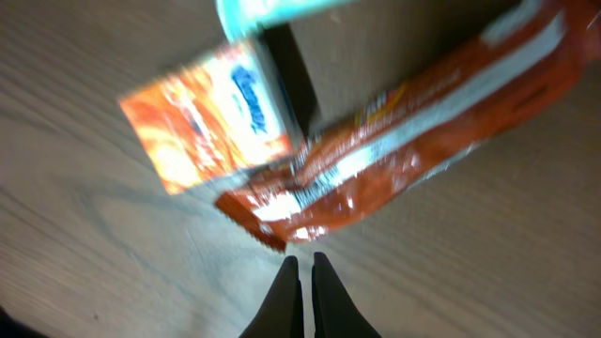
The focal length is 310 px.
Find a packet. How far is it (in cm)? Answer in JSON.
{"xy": [491, 84], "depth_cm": 13.0}
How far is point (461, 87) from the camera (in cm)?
13.2
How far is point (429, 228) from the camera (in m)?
0.17
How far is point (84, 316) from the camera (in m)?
0.24
